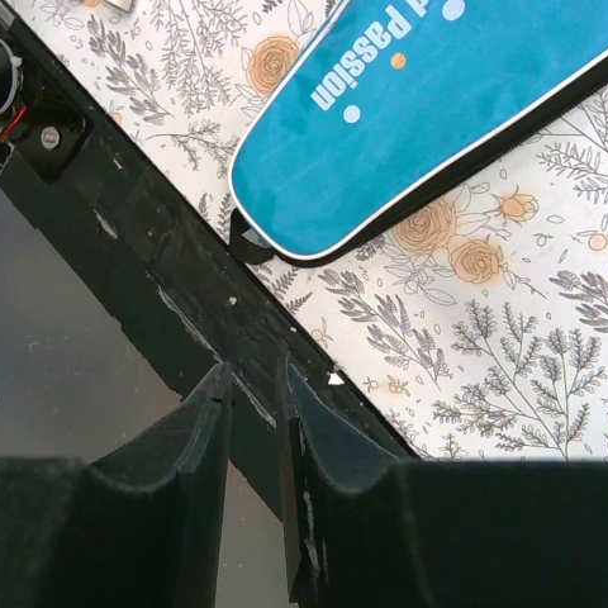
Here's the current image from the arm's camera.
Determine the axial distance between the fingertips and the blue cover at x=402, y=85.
20.8 cm.
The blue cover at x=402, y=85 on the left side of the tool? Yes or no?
no
